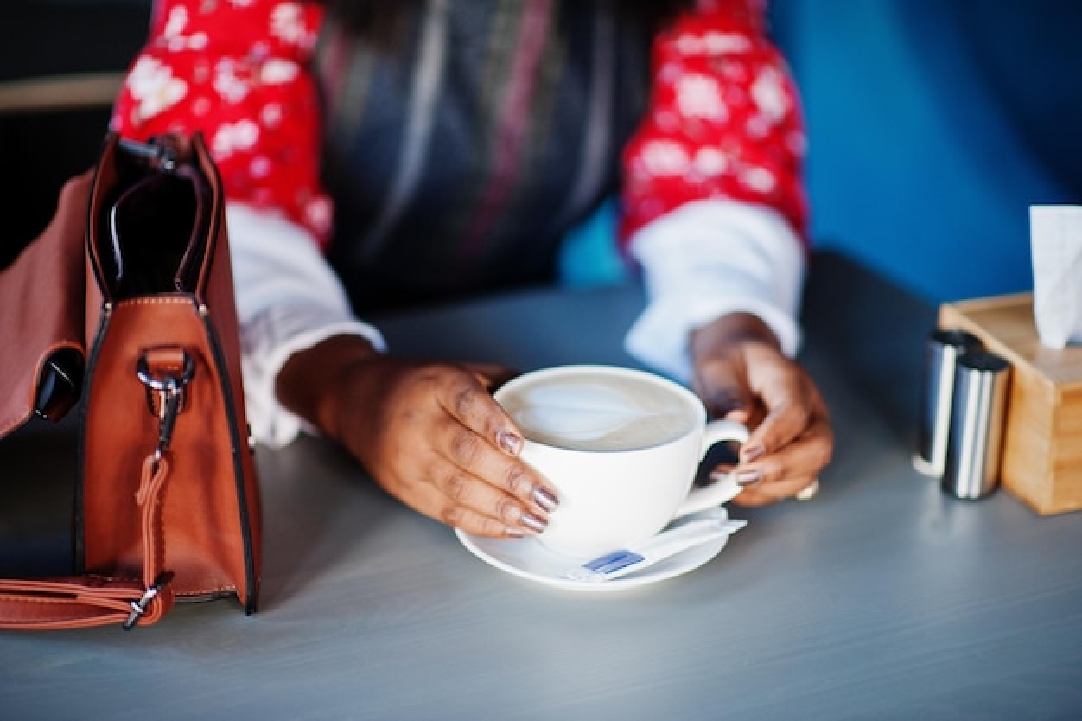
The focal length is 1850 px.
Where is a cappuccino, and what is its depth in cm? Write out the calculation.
Location: (600, 410)
Edge pixels: (500, 403), (702, 415)
Apparent size = sqrt((702 - 500)**2 + (415 - 403)**2) = 202 px
Actual size ~ 11.4 cm
Depth = focal length * actual size / apparent size = 1850 * 11.4 / 202 = 104.4 cm
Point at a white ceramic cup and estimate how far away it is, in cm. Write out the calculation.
Location: (616, 452)
Edge pixels: (495, 396), (728, 500)
Apparent size = sqrt((728 - 495)**2 + (500 - 396)**2) = 255 px
Actual size ~ 14.1 cm
Depth = focal length * actual size / apparent size = 1850 * 14.1 / 255 = 102.3 cm
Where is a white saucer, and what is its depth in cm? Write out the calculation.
Location: (559, 564)
Edge pixels: (458, 540), (707, 561)
Apparent size = sqrt((707 - 458)**2 + (561 - 540)**2) = 250 px
Actual size ~ 14.1 cm
Depth = focal length * actual size / apparent size = 1850 * 14.1 / 250 = 104.3 cm
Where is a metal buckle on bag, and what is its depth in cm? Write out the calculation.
Location: (165, 395)
Edge pixels: (159, 459), (168, 348)
Apparent size = sqrt((168 - 159)**2 + (459 - 348)**2) = 111 px
Actual size ~ 5.7 cm
Depth = focal length * actual size / apparent size = 1850 * 5.7 / 111 = 95.0 cm
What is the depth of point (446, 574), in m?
1.063
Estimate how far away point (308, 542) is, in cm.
109.9
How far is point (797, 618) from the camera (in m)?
1.021
